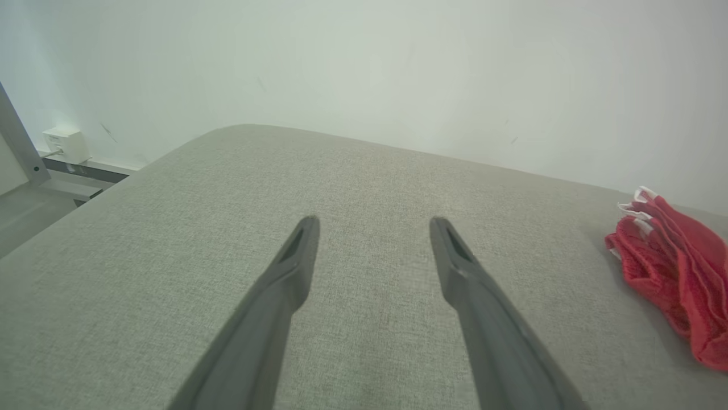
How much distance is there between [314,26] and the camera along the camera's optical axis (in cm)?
54.2

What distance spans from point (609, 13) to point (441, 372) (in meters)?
0.68

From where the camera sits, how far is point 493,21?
50.1 centimetres

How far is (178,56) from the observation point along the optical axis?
0.60 metres

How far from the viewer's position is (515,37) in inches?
20.02

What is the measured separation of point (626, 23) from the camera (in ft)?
1.54

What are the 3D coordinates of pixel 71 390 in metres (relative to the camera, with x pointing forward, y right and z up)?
(0.142, -0.166, -0.098)

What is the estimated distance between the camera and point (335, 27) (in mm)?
539

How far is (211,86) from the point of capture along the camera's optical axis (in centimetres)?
63.3

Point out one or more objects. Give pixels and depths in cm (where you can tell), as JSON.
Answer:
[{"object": "garment", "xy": [677, 273]}, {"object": "white box", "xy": [66, 144], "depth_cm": 73.2}]

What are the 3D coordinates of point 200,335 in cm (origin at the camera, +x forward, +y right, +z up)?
(17.6, -10.8, -7.7)

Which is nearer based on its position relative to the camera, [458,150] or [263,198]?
[263,198]

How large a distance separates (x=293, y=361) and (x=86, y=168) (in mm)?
996

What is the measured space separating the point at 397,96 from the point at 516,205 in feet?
1.25

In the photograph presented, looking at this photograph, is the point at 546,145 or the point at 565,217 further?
the point at 546,145

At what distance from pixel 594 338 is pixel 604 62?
574 millimetres

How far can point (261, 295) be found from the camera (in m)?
0.07

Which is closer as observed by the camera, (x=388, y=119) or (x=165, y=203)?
(x=165, y=203)
